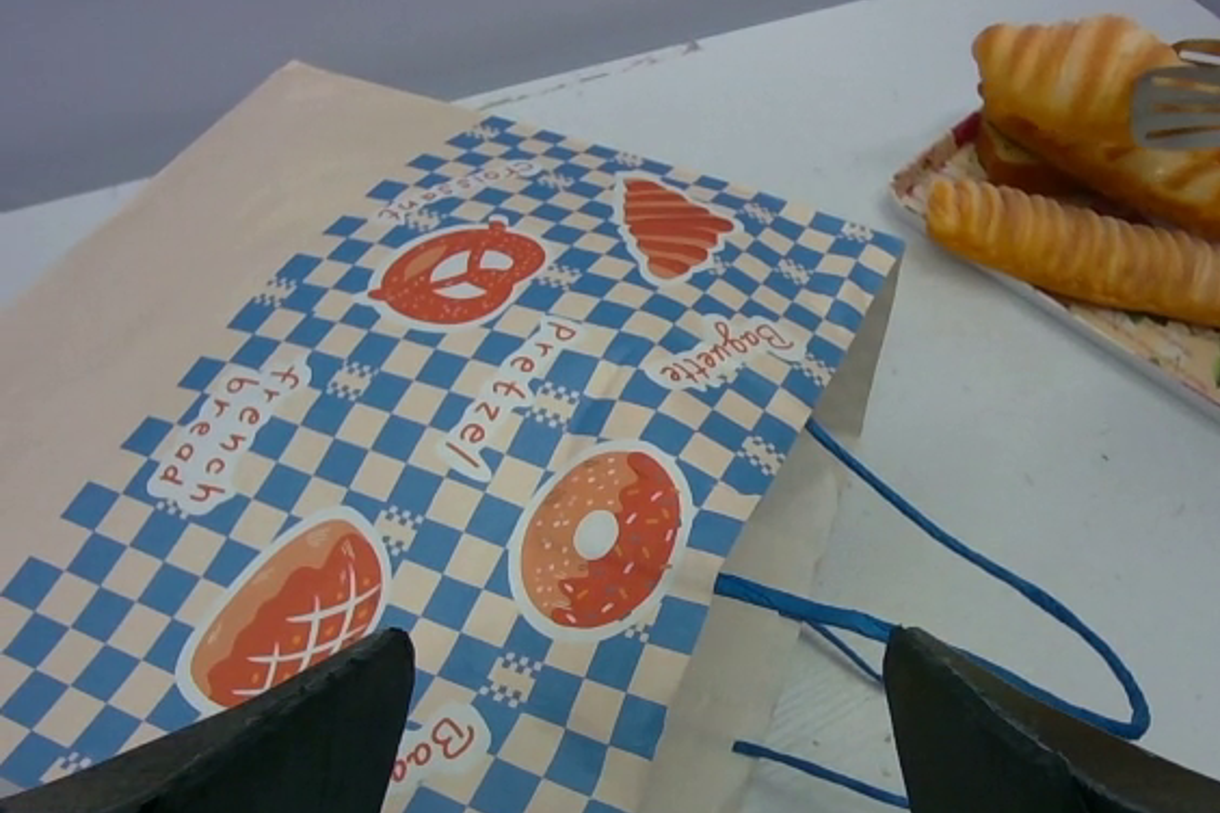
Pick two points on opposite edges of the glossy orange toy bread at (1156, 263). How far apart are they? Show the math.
True size ≈ 4.9 cm
Edge pixels: (1148, 312), (1163, 231)
Size in the image = √((1163 - 1148)² + (312 - 231)²) = 82 px
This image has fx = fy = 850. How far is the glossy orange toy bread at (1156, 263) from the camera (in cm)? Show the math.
Depth = focal length · true size / size in the image = 850 · 4.9 / 82 = 50.8 cm
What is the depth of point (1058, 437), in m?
0.48
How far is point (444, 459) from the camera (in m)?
0.22
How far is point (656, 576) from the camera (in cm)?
19.1
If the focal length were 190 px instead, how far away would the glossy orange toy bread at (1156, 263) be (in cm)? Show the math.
Depth = focal length · true size / size in the image = 190 · 4.9 / 82 = 11.4 cm
